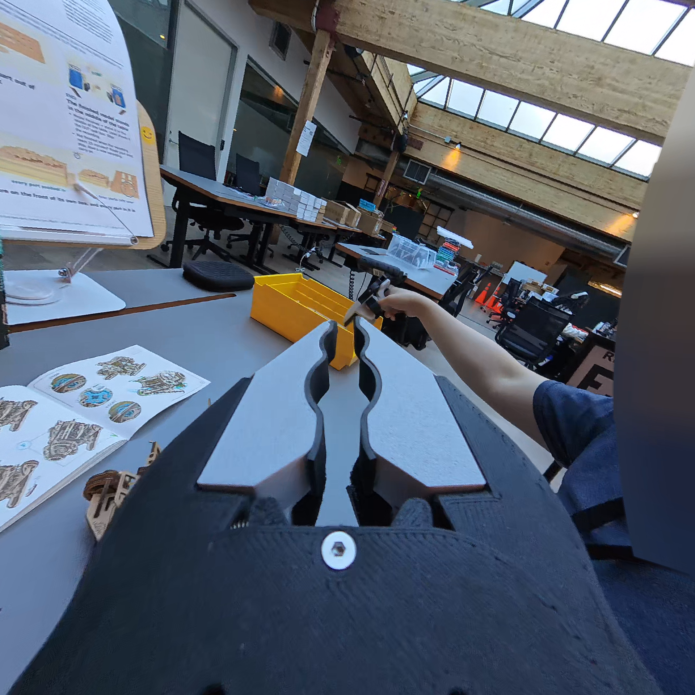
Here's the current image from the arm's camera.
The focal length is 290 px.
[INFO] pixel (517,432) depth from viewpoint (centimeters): 171.0
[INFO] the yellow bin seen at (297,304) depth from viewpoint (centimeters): 65.0
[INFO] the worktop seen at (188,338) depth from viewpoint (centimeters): 55.3
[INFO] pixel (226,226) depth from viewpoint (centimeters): 284.8
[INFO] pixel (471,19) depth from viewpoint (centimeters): 336.1
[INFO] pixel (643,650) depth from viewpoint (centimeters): 21.6
